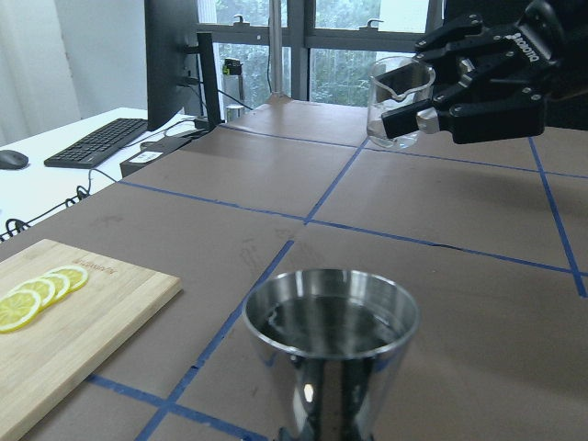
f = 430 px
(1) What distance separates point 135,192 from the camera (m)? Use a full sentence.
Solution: Along the camera's viewing axis, point 135,192 is 0.799 meters out.
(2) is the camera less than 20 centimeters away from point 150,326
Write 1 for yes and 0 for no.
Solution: 0
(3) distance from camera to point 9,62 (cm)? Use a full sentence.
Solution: In this image, the depth of point 9,62 is roughly 221.5 centimeters.
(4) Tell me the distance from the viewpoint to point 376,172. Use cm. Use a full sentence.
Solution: The camera sees point 376,172 at a depth of 91.2 centimeters.
